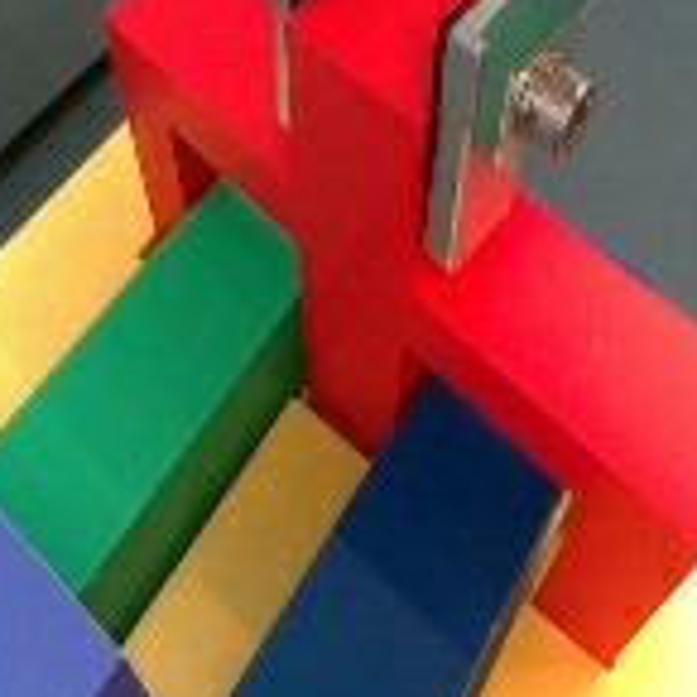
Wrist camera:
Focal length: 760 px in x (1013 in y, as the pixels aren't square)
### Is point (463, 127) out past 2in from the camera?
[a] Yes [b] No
[a]

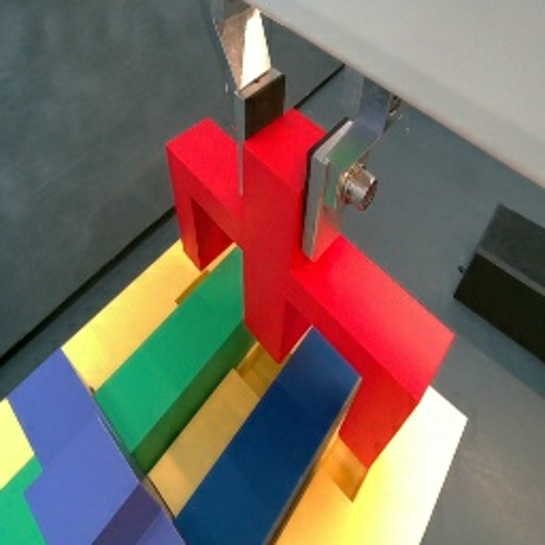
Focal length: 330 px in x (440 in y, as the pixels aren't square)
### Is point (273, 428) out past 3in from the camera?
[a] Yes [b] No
[a]

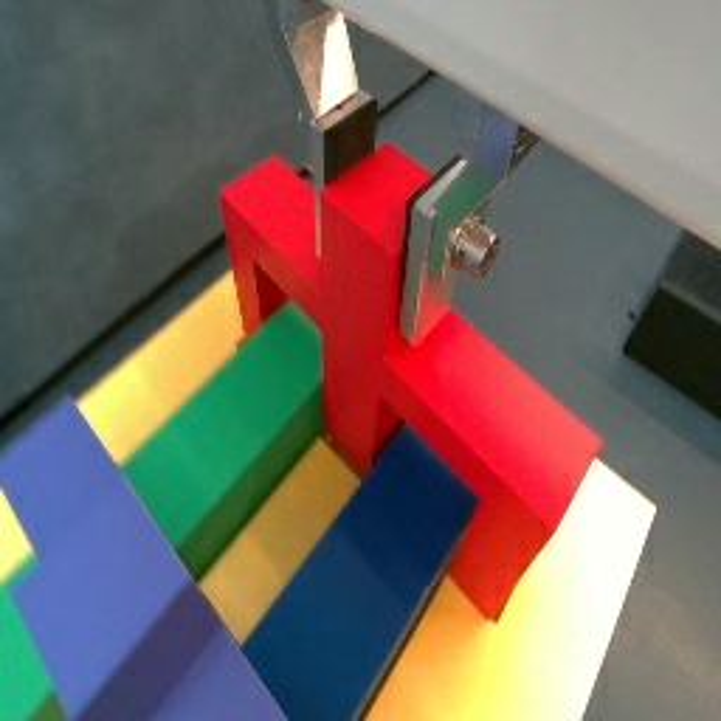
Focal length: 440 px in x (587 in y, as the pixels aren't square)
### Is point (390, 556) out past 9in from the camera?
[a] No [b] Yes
[a]

